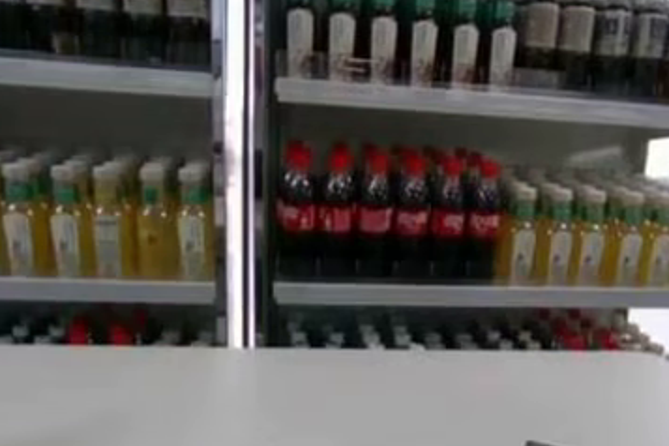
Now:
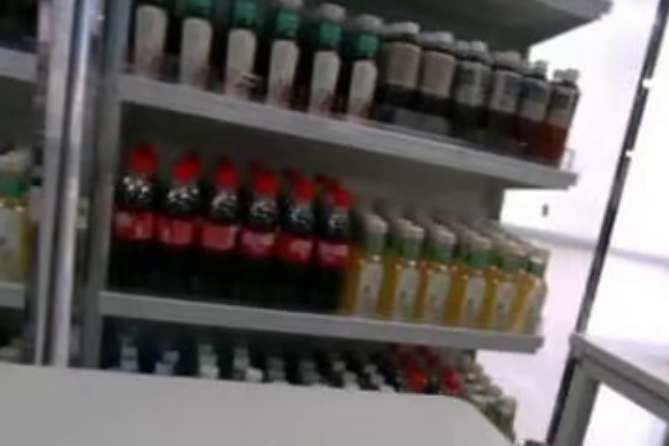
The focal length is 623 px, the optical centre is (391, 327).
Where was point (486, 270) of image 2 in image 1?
[640, 225]
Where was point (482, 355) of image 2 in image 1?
[639, 313]
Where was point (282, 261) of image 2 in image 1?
[436, 237]
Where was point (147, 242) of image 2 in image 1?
[311, 232]
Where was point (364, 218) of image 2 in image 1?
[512, 186]
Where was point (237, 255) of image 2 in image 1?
[394, 236]
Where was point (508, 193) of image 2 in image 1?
[655, 143]
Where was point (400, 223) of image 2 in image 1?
[548, 187]
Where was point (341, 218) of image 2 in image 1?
[490, 189]
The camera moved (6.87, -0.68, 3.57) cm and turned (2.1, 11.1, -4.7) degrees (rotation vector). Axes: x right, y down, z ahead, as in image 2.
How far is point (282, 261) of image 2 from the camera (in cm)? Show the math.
In image 1: (436, 237)
Lens distortion: small
With the camera's turn undone = (436, 237) rotated by (-2.1, -11.1, 4.7) degrees = (321, 259)
Parallax in x = 321 - 282 = 39 px
Pixels from centre = 321 - 391 = -70 px
Depth = (focal length * move right - pixels from centre * move ahead) / parallax = (623 * 6.87 - (-70) * 3.57) / 39 = (4280.01 - (-249.9)) / 39 = 4529.91 / 39 = 116.2 cm
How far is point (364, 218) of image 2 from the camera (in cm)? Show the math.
In image 1: (512, 186)
Lens distortion: small
With the camera's turn undone = (512, 186) rotated by (-2.1, -11.1, 4.7) degrees = (399, 218)
Parallax in x = 399 - 364 = 35 px
Pixels from centre = 399 - 391 = 8 px
Depth = (focal length * move right - pixels from centre * move ahead) / parallax = (623 * 6.87 - 8 * 3.57) / 35 = (4280.01 - 28.56) / 35 = 4251.45 / 35 = 121.5 cm
